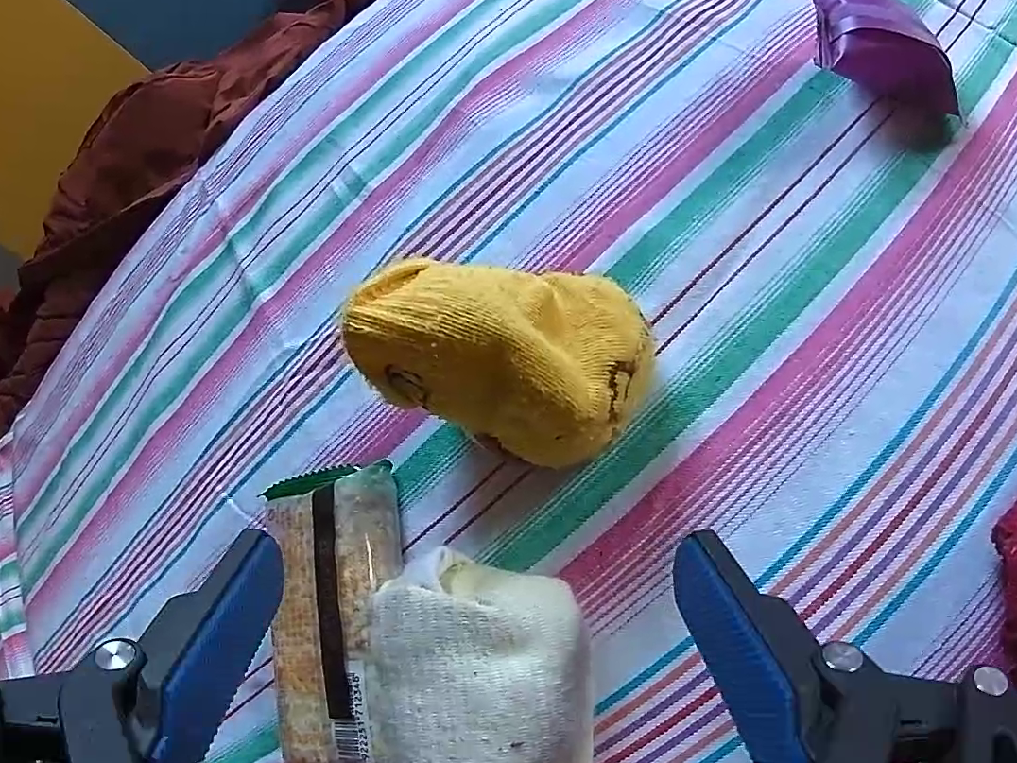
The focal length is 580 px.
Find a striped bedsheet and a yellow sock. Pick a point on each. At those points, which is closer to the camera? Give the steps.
Striped bedsheet: pixel (596, 86), depth ~ 21.5 cm
Yellow sock: pixel (539, 364), depth ~ 12.6 cm
Comparison: 12.6 < 21.5
Answer: yellow sock
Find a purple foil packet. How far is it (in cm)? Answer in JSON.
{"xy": [870, 35], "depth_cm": 13.4}
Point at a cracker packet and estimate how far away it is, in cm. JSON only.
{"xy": [335, 522], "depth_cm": 17.5}
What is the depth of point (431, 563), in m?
0.142
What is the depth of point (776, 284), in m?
0.156
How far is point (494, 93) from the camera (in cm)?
23.8
